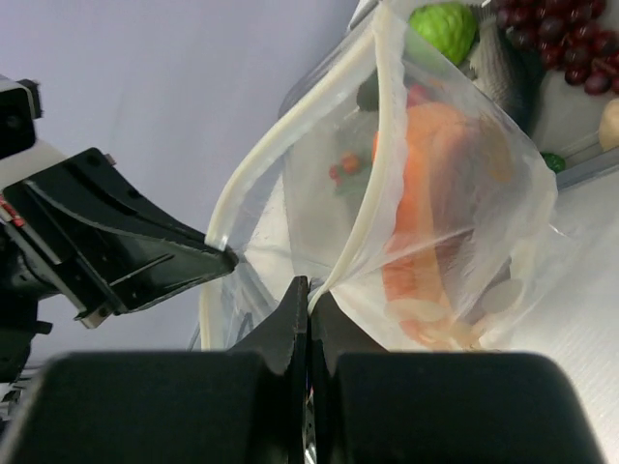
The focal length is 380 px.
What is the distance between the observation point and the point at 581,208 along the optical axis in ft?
1.086

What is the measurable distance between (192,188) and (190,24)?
0.868ft

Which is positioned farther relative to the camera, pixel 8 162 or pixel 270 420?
pixel 8 162

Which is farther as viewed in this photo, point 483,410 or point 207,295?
point 207,295

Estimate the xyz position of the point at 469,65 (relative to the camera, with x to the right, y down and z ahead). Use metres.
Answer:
(0.165, -0.181, 0.397)

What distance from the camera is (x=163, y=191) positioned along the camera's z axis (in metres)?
0.662

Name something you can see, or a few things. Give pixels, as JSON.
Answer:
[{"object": "zipper", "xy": [375, 165]}]

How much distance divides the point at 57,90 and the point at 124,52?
0.341 ft

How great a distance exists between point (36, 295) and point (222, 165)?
456 millimetres

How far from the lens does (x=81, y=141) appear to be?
22.01 inches

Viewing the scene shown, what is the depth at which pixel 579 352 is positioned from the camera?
316 mm

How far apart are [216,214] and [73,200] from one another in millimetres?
85

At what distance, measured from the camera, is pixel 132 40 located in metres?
0.527

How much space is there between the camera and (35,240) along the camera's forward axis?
218mm

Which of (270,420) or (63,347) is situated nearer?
(270,420)

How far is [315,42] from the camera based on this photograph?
26.09 inches

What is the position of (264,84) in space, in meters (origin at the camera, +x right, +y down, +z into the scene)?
(-0.085, -0.264, 0.656)

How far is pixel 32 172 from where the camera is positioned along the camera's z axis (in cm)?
22.7
